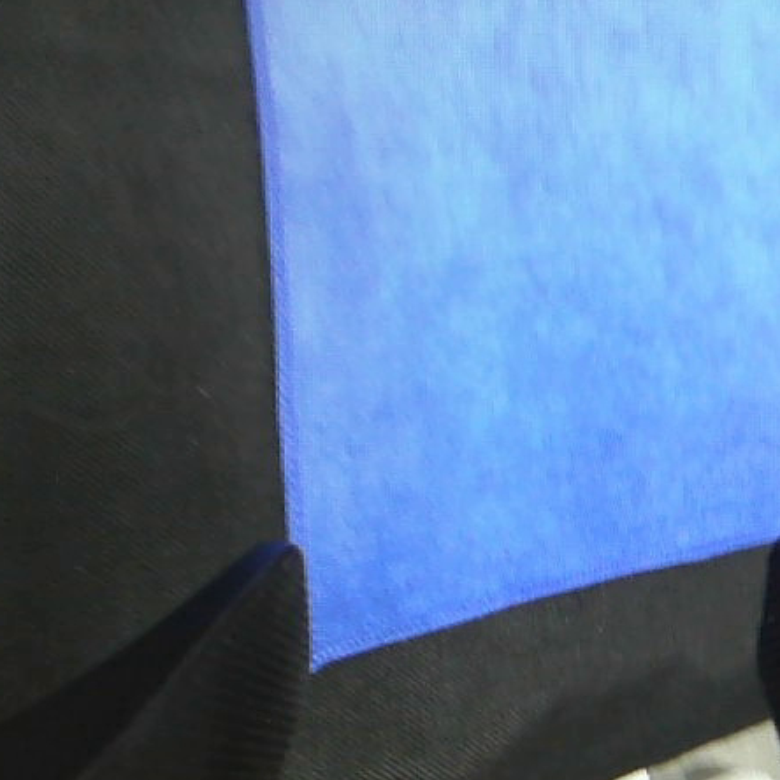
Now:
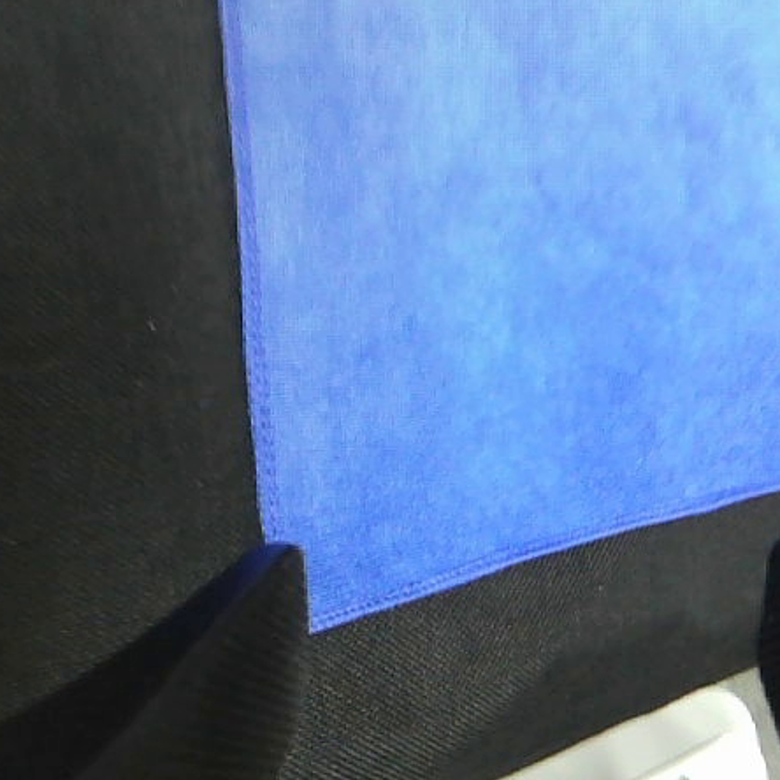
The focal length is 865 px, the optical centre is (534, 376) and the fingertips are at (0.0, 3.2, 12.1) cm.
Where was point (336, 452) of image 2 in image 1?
[355, 498]
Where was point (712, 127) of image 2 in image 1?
[685, 220]
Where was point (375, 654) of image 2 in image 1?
[391, 682]
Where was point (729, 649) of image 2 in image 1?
[734, 698]
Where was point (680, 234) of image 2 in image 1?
[660, 311]
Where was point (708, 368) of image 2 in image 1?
[694, 428]
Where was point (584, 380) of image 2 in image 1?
[577, 438]
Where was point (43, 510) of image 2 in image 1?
[109, 544]
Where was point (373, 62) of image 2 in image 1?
[386, 176]
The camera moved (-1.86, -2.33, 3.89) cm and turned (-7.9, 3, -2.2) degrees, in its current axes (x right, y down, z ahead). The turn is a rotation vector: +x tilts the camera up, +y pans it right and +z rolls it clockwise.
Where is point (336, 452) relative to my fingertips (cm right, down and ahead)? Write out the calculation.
In image 1: (355, 498)
Lens distortion: small
Corrected for the turn = (355, 498) rotated by (7.9, -3, 2.2) degrees = (307, 371)
Parallax in y = 371 − 452 = -81 px
Pixels from centre = 371 − 376 = -5 px
Depth = (focal length × move down − pixels from centre × move ahead) / parallax = (865 × (-2.33) − (-5) × 3.89) / (-81) = (-2015.45 − (-19.45)) / (-81) = -1996 / (-81) = 24.6 cm
Right of the camera = (x − centre x) × depth / focal length = (336 − 534) × 24.6 / 865 = -5.6 cm
Down from the camera = (y − centre y) × depth / focal length = (452 − 376) × 24.6 / 865 = 2.2 cm
From the fingertips = (right, down, depth) − fingertips = (-5.6, 2.2, 24.6) − (0.0, 3.2, 12.1) = (-5.6, -1.0, 12.5) cm
Between the fingers? no
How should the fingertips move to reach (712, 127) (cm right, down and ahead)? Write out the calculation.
In image 1: (685, 220)
Lens distortion: small
Corrected for the turn = (685, 220) rotated by (7.9, -3, 2.2) degrees = (651, 100)
Parallax in x = 651 − 712 = -61 px
Pixels from centre = 651 − 534 = 117 px
Depth = (focal length × move right − pixels from centre × move ahead) / parallax = (865 × (-1.86) − 117 × 3.89) / (-61) = (-1608.9 − 455.13) / (-61) = -2064.03 / (-61) = 33.8 cm
Right of the camera = (x − centre x) × depth / focal length = (712 − 534) × 33.8 / 865 = 7.0 cm
Down from the camera = (y − centre y) × depth / focal length = (127 − 376) × 33.8 / 865 = -9.7 cm
From the fingertips = (right, down, depth) − fingertips = (7.0, -9.7, 33.8) − (0.0, 3.2, 12.1) = (7.0, -12.9, 21.7) cm
Between the fingers? no
